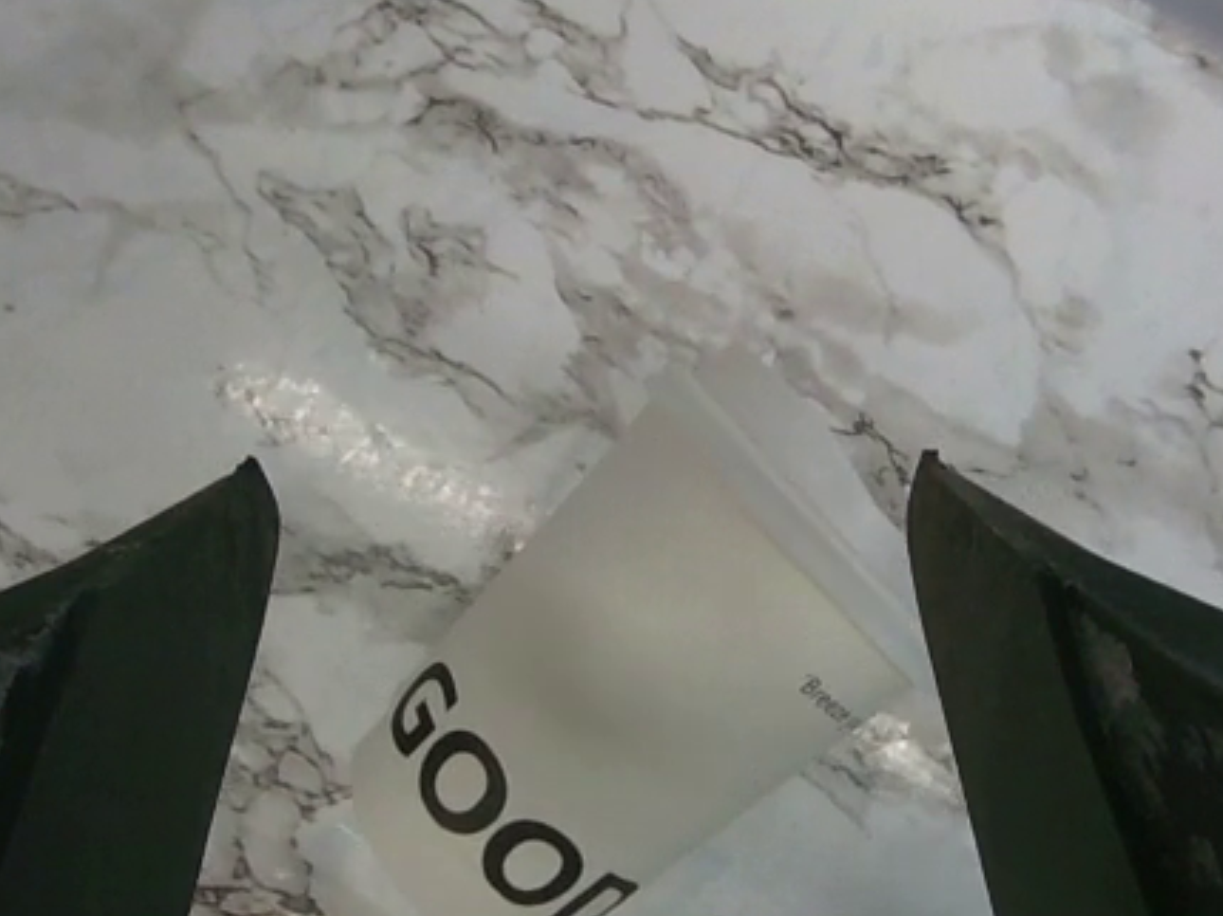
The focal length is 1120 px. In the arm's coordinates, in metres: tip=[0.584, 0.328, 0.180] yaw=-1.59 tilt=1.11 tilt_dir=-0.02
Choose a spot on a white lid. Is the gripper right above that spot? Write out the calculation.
White lid: pixel (786, 465)
Where the gripper would land: (600, 539)
Error right in the image ~ 0.036 m
Error up in the image ~ 0.013 m
Image right, in the arm's axes = (cos(yaw), sin(yaw)) = (cos(-1.59), sin(-1.59)) = (-0.019, -1.000)
Image up, in the arm's axes = (-sin(yaw), cos(yaw)) = (1.000, -0.019)
Move = error right * image right + error up * image up = 0.036 * (-0.019, -1.000) + 0.013 * (1.000, -0.019) = (0.012, -0.036) m
Target = tip + move = (0.584, 0.328) + (0.012, -0.036) = (0.596, 0.292) m
Length of the move = sqrt(0.012**2 + (-0.036)**2) = 0.038 m
Lined up (within 0.02 m)? 0.038 >= 0.02, so no
